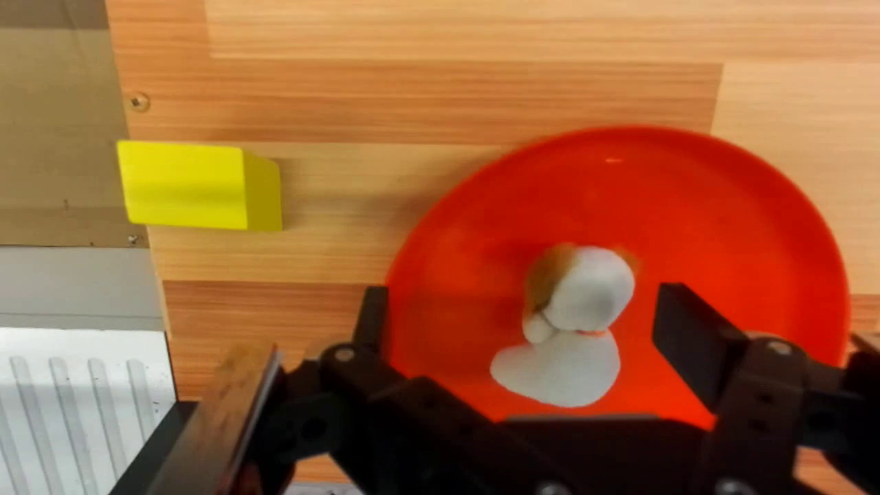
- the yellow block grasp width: 3.0 centimeters
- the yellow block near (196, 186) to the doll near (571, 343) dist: 15.1 centimeters
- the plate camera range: 20.5 centimeters
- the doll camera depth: 19.6 centimeters
